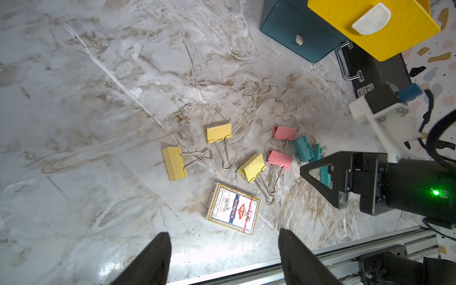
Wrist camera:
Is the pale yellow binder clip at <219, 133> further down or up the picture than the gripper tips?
up

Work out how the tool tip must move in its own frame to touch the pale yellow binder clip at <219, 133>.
left by 0.4in, then down by 0.9in, then forward by 8.4in

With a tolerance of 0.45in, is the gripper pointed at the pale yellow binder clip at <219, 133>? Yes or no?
no

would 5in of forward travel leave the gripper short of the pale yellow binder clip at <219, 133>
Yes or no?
yes

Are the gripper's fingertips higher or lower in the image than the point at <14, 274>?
higher

